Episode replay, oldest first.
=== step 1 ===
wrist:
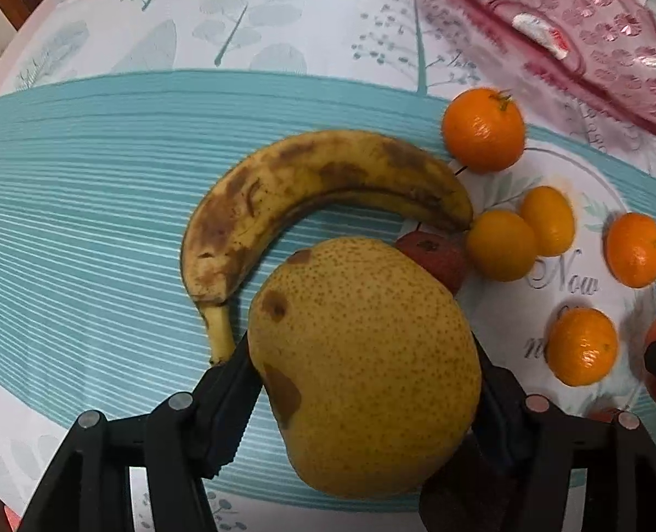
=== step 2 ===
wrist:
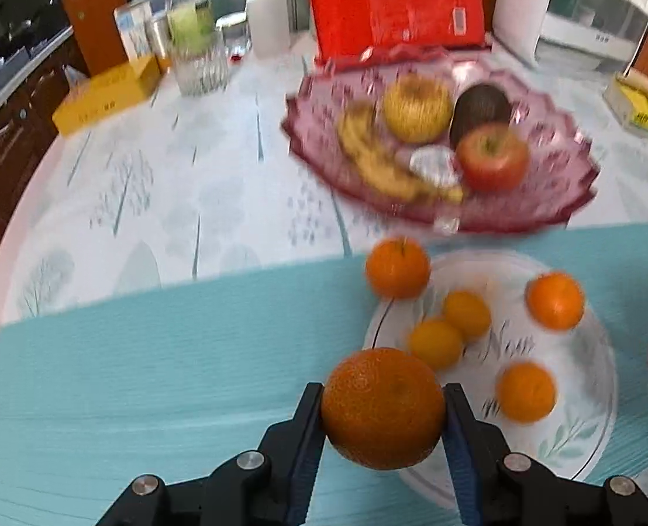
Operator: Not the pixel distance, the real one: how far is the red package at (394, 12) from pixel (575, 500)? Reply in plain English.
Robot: The estimated distance from pixel (575, 500) to the red package at (394, 12) is 0.544 m.
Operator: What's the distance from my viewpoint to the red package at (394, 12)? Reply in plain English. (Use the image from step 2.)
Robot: The photo places the red package at (394, 12) at a depth of 0.410 m.
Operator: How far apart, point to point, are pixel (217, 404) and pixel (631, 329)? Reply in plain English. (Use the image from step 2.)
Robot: The segment joining pixel (217, 404) and pixel (631, 329) has a length of 0.342 m.
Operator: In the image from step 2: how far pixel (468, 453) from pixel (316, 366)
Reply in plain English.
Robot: Straight-line distance, pixel (468, 453) to pixel (316, 366): 0.173 m.
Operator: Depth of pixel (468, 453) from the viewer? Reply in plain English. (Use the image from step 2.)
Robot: Pixel (468, 453) has a depth from the camera of 0.071 m.
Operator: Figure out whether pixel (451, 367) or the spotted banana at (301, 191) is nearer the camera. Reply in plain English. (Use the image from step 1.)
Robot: Of the spotted banana at (301, 191) and pixel (451, 367), the shallower in depth is pixel (451, 367).
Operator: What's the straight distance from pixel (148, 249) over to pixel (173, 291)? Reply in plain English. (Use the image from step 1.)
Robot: A straight line from pixel (148, 249) to pixel (173, 291) would be 0.027 m long.
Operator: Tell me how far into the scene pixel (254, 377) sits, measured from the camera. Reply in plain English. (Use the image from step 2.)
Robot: Pixel (254, 377) has a depth from the camera of 0.237 m.
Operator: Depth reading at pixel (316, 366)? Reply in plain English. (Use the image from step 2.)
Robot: The distance from the camera to pixel (316, 366) is 0.238 m.
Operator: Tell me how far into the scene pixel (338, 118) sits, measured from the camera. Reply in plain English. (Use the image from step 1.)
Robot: Pixel (338, 118) sits 0.170 m from the camera.
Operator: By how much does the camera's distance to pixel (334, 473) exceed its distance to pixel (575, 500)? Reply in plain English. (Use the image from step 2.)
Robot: The distance from the camera to pixel (334, 473) exceeds that to pixel (575, 500) by 0.146 m.
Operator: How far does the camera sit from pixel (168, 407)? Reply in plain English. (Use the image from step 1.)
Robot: Relative to the camera, pixel (168, 407) sits at a depth of 0.073 m.
